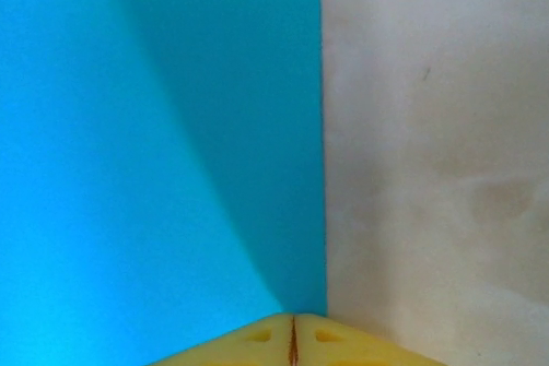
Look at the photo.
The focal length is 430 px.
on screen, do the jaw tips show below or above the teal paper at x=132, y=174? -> Below
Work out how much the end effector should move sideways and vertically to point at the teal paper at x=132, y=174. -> Left 41 mm and up 25 mm
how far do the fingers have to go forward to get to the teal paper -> 29 mm
